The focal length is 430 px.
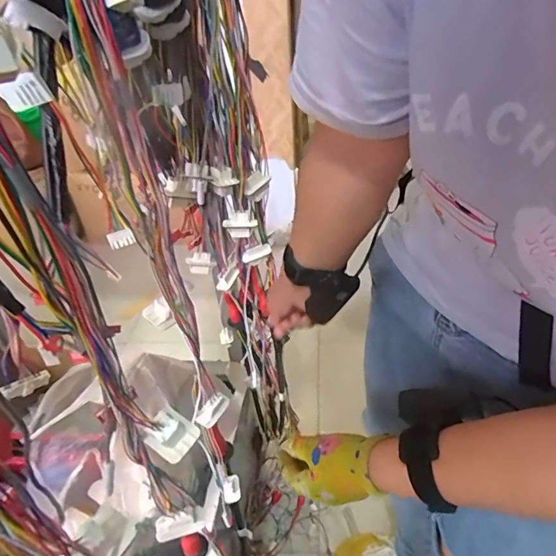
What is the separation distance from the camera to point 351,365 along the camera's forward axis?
1150 millimetres

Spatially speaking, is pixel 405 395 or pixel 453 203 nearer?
pixel 453 203

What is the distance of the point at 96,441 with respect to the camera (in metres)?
0.647

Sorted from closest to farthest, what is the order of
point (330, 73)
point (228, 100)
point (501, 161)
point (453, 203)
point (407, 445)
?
1. point (501, 161)
2. point (453, 203)
3. point (330, 73)
4. point (407, 445)
5. point (228, 100)

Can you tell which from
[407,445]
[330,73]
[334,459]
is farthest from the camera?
[334,459]

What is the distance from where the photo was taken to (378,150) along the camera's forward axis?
12.34 inches

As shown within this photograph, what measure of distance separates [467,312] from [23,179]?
0.358 meters

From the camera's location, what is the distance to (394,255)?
1.512ft

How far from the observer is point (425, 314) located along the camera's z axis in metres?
0.436

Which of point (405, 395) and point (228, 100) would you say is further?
point (228, 100)

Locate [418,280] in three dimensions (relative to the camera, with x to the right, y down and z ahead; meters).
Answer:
(0.149, 0.003, 0.434)

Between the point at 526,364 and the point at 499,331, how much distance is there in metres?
0.036

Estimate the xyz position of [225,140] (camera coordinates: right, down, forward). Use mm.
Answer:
(-58, -159, 507)

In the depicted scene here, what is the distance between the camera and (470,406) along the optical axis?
359 millimetres

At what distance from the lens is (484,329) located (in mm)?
378

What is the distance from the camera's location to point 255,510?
2.875ft

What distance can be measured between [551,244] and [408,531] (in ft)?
2.288

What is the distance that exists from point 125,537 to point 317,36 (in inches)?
12.88

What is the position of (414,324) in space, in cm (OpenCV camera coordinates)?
(15.0, 5.2, 45.2)

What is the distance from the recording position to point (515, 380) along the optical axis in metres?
0.366

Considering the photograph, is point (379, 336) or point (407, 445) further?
point (379, 336)

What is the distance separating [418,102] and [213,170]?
0.324m

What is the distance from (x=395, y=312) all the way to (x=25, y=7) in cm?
40.9
